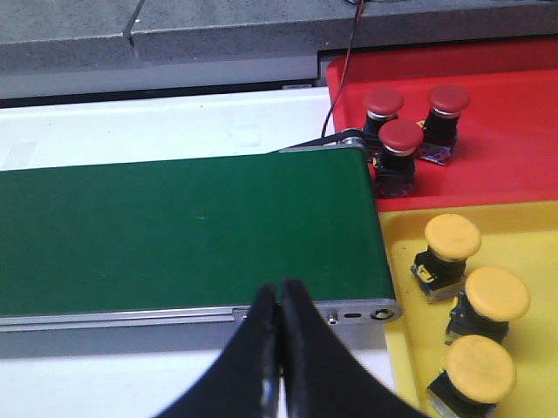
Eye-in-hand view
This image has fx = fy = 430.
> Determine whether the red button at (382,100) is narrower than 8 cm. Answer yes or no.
yes
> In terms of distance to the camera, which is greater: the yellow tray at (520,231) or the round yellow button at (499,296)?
the yellow tray
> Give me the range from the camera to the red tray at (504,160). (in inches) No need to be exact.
18 in
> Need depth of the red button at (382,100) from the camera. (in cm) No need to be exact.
41 cm
